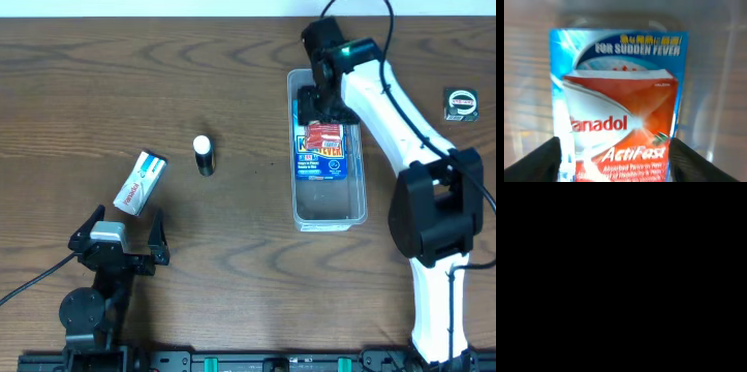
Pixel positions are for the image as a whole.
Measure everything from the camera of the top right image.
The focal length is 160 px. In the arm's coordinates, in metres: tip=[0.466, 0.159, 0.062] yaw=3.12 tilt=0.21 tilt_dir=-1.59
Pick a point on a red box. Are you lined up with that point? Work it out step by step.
Red box: at (621, 116)
Where the gripper would land: (614, 138)
Gap right in the image ≈ 0.005 m
Gap up in the image ≈ 0.015 m
Image right, in the arm's axes = (cos(yaw), sin(yaw)) = (cos(3.12), sin(3.12)) = (-1.000, 0.022)
Image up, in the arm's axes = (-sin(yaw), cos(yaw)) = (-0.022, -1.000)
Move = gap right × image right + gap up × image up = 0.005 × (-1.000, 0.022) + 0.015 × (-0.022, -1.000) = (-0.005, -0.015) m
Goal = tip + move = (0.466, 0.159) + (-0.005, -0.015) = (0.461, 0.144) m
Length of the move = √((-0.005)² + (-0.015)²) = 0.016 m
Lined up (within 0.02 m)? 0.016 < 0.02, so yes
